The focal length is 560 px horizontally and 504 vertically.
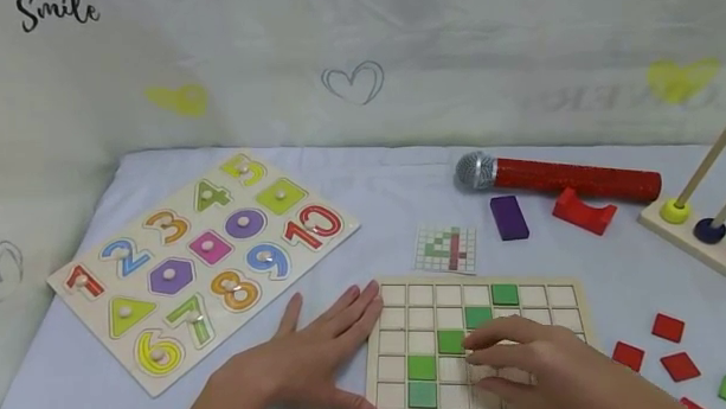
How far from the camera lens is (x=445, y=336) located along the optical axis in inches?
21.92

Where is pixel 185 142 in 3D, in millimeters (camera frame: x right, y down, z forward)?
(-245, -94, 767)

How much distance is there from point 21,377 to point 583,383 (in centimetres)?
53.4

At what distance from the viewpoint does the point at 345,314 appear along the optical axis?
56.7 centimetres

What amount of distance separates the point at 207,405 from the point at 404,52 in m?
0.47

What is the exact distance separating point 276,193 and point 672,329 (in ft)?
1.52

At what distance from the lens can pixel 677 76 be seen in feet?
2.12

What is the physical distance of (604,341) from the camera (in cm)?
54.2

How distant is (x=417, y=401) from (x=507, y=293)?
0.16 m

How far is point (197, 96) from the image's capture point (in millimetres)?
693

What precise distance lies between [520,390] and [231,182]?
0.45 m

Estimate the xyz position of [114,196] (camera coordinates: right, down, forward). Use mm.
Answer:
(-329, -11, 739)

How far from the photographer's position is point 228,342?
573 millimetres

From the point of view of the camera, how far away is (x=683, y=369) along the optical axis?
0.52 meters

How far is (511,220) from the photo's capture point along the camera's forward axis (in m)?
0.64

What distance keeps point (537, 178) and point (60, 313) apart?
565 mm

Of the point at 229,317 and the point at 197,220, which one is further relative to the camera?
the point at 197,220

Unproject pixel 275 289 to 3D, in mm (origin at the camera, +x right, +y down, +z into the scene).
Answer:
(-96, 103, 613)

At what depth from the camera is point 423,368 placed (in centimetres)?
53.7
